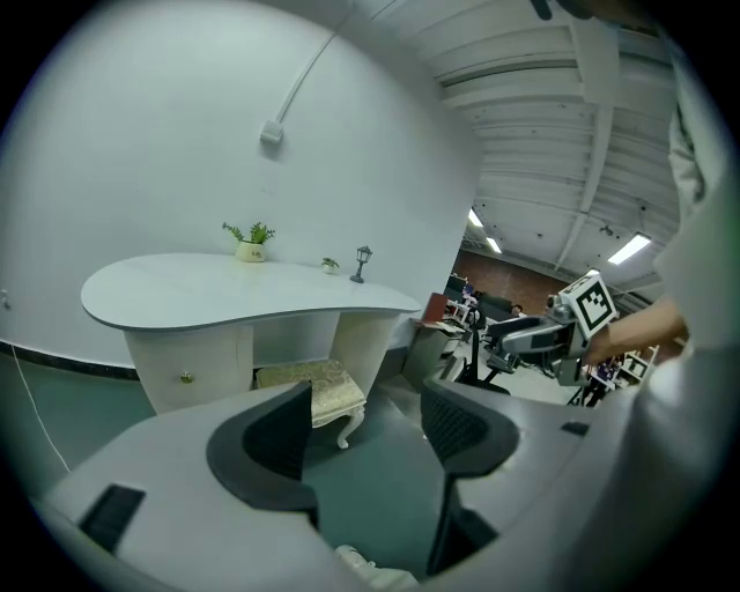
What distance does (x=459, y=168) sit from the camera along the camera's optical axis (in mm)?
1497

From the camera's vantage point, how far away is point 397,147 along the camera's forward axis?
100.5 centimetres

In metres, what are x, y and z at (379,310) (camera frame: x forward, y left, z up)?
(0.656, -0.034, -0.054)

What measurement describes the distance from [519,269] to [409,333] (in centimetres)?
532.0

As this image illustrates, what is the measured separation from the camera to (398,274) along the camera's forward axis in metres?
1.49

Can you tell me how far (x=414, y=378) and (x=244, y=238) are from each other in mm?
2078

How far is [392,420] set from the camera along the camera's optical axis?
1048 millimetres

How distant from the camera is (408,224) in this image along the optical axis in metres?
1.35

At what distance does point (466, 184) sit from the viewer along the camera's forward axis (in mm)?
1677

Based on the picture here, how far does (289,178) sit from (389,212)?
70.1 centimetres

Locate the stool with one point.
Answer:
(328,391)

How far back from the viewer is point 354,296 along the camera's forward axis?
67.8cm

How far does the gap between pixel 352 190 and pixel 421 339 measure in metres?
1.66

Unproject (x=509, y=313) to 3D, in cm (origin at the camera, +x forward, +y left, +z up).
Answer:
(309.9, -290.0, -36.9)

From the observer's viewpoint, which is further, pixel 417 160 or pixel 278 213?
pixel 417 160

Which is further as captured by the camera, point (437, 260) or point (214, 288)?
point (437, 260)

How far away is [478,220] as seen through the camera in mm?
3222

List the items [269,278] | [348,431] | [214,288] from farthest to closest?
[348,431], [269,278], [214,288]
